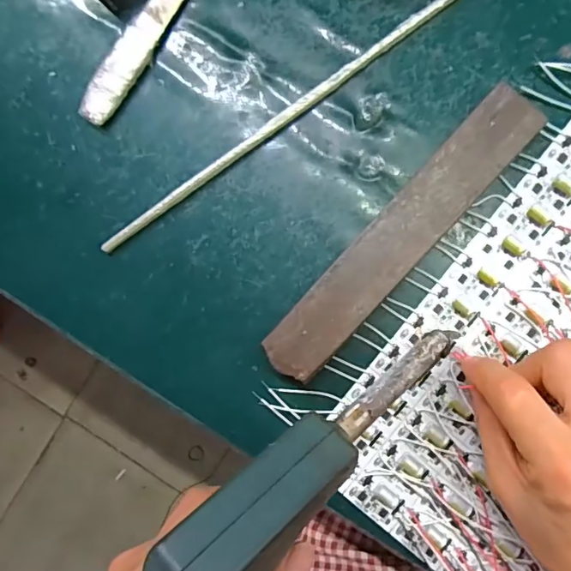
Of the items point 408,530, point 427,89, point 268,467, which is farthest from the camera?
point 427,89

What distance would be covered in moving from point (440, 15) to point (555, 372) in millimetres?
218

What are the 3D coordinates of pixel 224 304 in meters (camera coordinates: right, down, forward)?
(-0.036, 0.012, 0.292)

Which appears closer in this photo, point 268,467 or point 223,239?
point 268,467

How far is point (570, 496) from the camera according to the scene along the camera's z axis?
0.585ft

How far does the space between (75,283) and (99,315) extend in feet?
0.077

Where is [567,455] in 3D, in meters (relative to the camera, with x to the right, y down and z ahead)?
(0.114, 0.068, 0.183)

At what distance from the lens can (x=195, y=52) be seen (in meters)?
0.310

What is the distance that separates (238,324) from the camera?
289 mm

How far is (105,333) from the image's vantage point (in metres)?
0.300

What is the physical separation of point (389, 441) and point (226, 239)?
15.2cm

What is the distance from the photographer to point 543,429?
19.3 cm

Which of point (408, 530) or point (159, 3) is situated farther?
point (159, 3)

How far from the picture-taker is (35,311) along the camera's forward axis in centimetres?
30.5

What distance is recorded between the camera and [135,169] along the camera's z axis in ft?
1.013

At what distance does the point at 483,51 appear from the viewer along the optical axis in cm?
29.2

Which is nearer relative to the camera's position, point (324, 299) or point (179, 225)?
point (324, 299)

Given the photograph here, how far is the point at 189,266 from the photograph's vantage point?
296 millimetres

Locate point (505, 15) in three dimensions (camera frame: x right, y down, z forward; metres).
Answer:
(0.129, -0.157, 0.292)

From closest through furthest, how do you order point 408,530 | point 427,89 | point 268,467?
point 268,467 < point 408,530 < point 427,89

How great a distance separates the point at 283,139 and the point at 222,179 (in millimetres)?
43

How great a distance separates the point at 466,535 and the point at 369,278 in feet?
0.509

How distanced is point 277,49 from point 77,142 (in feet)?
0.433
